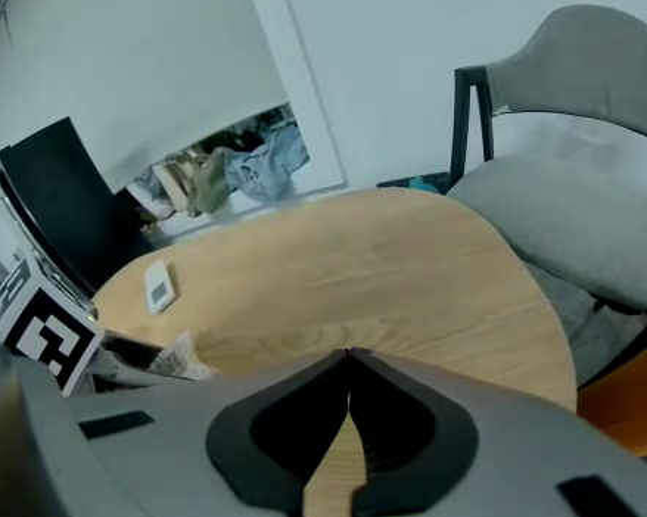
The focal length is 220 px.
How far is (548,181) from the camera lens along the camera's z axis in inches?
9.72

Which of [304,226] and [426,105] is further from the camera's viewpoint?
[426,105]

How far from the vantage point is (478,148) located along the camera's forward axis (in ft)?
2.039

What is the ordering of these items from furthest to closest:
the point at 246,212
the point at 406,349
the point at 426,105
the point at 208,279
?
the point at 246,212
the point at 426,105
the point at 208,279
the point at 406,349

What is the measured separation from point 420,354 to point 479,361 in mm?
49

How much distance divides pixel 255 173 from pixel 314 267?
2.294 feet

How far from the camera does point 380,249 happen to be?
275mm

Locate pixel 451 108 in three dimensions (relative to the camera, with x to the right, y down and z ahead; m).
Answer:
(0.416, -0.499, 0.563)

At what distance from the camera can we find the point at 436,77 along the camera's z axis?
508 mm

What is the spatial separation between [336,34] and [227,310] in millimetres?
759

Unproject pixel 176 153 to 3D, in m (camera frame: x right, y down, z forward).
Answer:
(-0.740, -0.492, 0.945)

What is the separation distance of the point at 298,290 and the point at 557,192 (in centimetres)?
41.5

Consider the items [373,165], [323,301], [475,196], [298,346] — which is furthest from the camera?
[373,165]

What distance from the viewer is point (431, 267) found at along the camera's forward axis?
227 mm

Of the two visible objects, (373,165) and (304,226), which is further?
(373,165)

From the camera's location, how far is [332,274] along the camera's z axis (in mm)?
275

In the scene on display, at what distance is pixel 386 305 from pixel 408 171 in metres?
0.697

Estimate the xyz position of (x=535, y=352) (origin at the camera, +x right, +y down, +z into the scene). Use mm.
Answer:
(166, 82, 126)

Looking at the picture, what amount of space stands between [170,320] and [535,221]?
0.545 metres

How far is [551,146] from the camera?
0.540 metres

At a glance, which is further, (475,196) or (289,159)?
(289,159)

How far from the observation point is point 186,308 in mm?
329

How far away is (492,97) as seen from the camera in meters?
0.309
